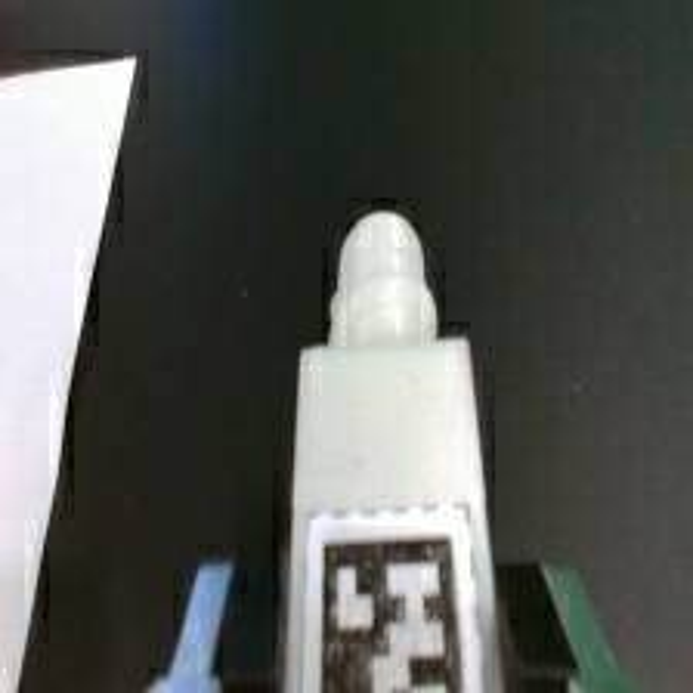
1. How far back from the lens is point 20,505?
Somewhere near 11.5 cm.
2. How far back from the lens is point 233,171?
Somewhere near 15.7 cm.
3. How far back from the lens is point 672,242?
Somewhere near 13.9 cm.
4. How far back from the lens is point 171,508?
Somewhere near 11.4 cm.
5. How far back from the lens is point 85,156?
Somewhere near 16.2 cm.
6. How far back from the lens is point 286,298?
Somewhere near 13.7 cm.
